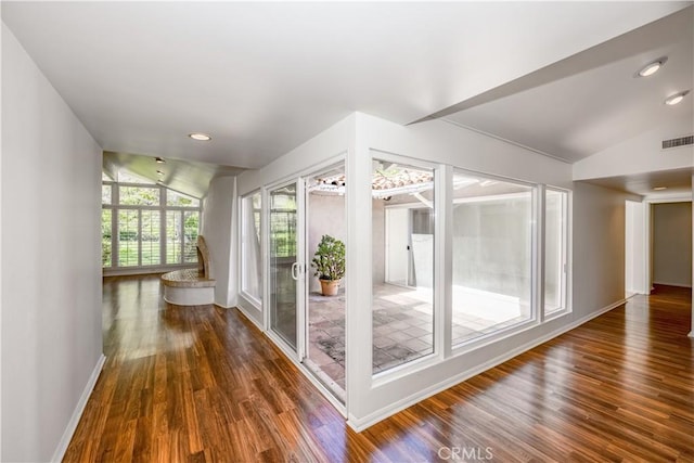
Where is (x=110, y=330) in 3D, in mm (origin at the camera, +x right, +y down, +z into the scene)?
(-3358, 1399, 3969)

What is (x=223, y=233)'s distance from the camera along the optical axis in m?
5.41

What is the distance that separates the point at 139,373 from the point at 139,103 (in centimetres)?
254

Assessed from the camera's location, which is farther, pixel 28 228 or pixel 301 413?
pixel 301 413

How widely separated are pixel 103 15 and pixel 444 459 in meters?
2.87

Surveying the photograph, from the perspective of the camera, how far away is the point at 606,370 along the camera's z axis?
2.88m

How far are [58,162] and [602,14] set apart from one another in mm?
2995

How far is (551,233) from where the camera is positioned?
13.2 ft

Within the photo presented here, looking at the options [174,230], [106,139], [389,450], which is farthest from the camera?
[174,230]

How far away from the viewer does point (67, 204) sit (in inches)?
77.3

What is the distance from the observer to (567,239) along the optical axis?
13.2ft

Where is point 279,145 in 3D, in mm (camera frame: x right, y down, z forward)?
(-703, -889, 2906)

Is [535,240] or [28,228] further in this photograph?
[535,240]

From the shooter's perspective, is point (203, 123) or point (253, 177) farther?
point (253, 177)

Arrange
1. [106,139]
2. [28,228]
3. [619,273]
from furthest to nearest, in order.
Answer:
[619,273], [106,139], [28,228]

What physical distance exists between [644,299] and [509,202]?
486 centimetres

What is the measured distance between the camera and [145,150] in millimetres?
3049

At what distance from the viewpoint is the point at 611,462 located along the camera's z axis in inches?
68.7

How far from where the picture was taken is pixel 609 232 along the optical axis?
481 centimetres

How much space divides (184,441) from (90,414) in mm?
918

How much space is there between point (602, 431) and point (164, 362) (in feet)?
13.0

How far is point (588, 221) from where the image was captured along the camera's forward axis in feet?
14.3

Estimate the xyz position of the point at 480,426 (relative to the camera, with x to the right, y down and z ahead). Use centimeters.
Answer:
(98, 143, 206)
